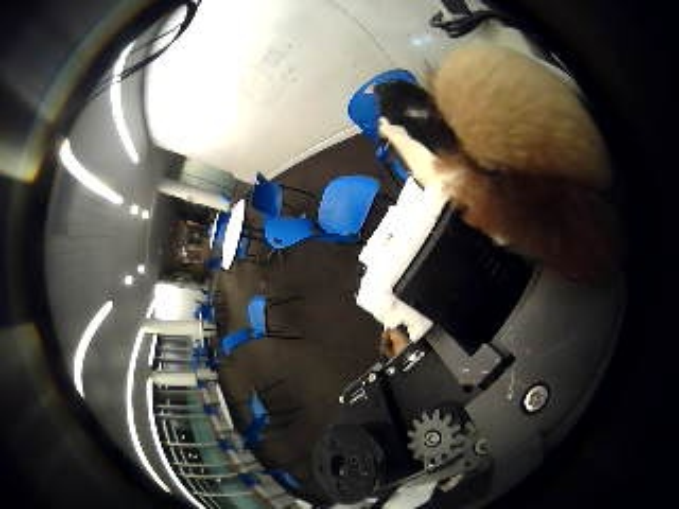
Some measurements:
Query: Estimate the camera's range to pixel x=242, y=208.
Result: 1.710 m
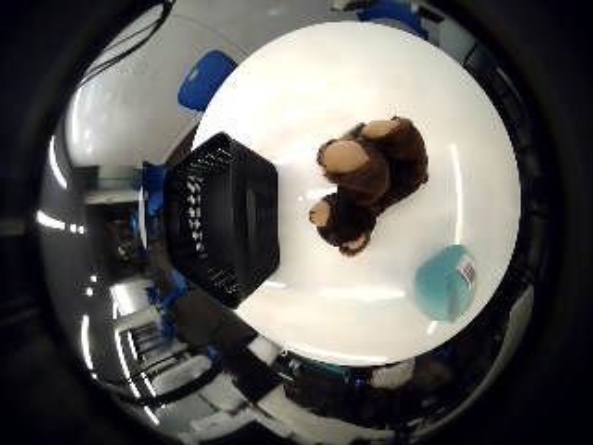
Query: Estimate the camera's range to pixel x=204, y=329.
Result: 2.294 m
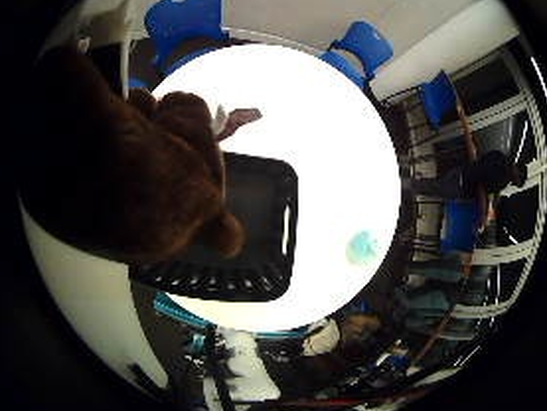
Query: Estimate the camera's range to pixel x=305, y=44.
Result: 1.007 m
